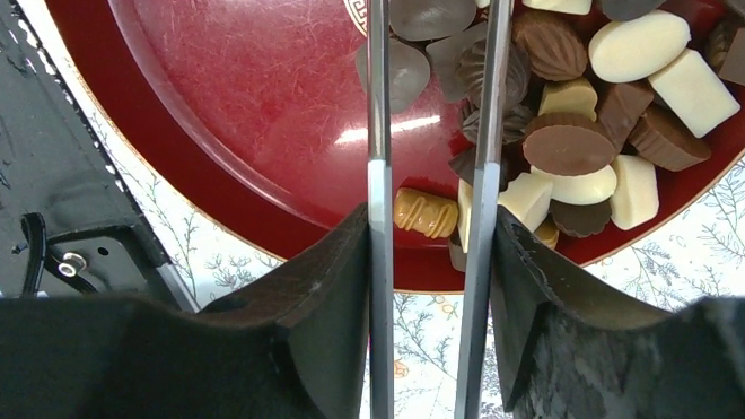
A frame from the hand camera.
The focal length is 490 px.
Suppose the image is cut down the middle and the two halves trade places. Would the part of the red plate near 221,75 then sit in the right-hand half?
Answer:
yes
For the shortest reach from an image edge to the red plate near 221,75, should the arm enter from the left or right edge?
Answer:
left
